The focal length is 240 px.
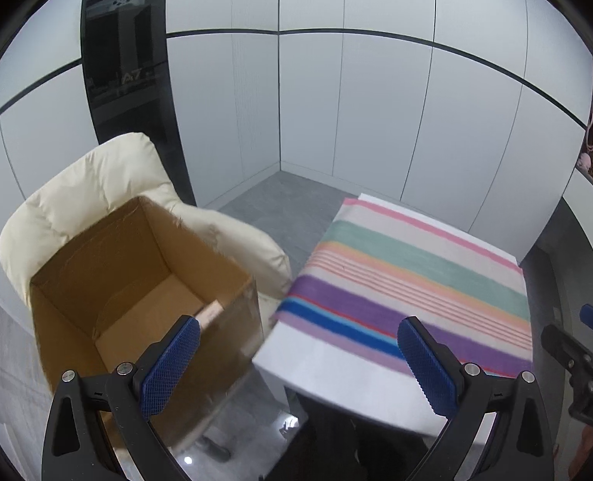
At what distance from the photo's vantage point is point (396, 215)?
1.962 feet

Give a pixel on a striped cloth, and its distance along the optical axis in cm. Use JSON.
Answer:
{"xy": [411, 275], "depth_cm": 44.9}

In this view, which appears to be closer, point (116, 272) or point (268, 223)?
point (116, 272)

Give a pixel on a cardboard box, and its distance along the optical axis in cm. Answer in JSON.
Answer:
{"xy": [141, 283], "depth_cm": 42.6}

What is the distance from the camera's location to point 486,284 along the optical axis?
16.67 inches

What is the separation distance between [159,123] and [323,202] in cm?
101.9

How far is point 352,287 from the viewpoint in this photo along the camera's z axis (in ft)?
1.413

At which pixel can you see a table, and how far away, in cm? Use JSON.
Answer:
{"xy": [338, 379], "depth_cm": 30.6}

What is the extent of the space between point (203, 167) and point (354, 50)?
1.022 m

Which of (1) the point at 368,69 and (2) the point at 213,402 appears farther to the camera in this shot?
(1) the point at 368,69

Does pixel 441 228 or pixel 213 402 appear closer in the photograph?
pixel 213 402

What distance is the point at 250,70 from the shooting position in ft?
3.459

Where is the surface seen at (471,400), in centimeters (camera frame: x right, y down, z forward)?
(5.2, 4.7, 4.3)

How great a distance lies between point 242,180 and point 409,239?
1.172 m

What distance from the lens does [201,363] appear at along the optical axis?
21.0cm

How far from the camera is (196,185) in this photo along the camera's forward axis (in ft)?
3.796

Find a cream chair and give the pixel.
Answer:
(87,183)

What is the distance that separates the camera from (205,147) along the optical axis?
109.4 centimetres

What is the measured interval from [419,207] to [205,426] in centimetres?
141.9

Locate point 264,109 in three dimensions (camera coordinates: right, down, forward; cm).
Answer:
(-19.8, -82.6, 130.7)

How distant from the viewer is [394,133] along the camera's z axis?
1096 millimetres
